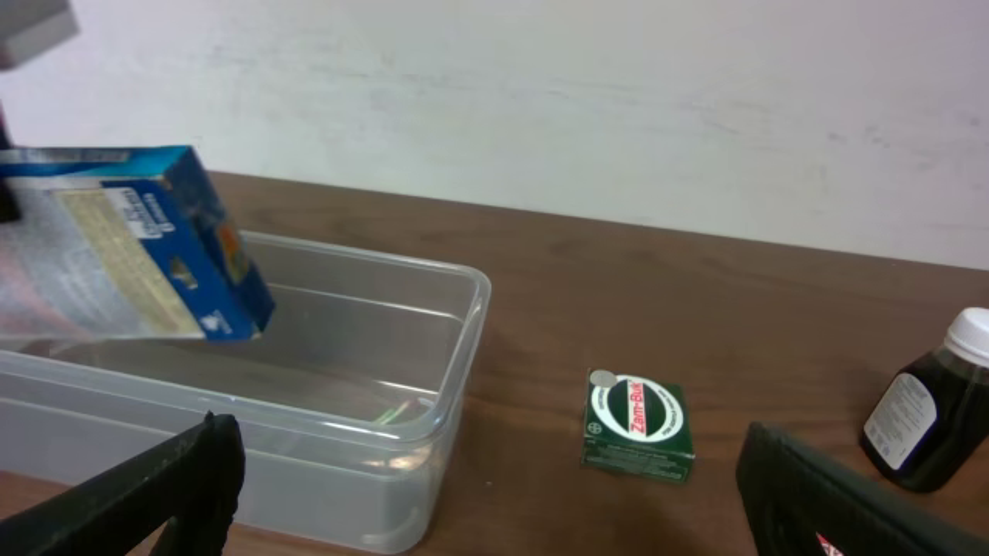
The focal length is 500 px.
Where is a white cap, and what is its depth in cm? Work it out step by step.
Position in the image: (966, 340)
Edges: (966, 309), (966, 359)
Size in pixels = 359 - 309 = 50 px
Real size ≈ 2.7 cm
Depth = focal length · real size / size in pixels = 500 · 2.7 / 50 = 27.0 cm
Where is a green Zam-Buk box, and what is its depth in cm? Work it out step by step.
Position in the image: (637, 430)
Edges: (584, 416), (689, 435)
Size in pixels = √((689 - 584)² + (435 - 416)²) = 107 px
Real size ≈ 6.1 cm
Depth = focal length · real size / size in pixels = 500 · 6.1 / 107 = 28.5 cm
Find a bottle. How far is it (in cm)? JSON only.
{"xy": [924, 430], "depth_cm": 28.3}
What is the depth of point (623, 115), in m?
0.54
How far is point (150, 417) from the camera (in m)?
0.23
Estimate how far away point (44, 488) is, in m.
0.26
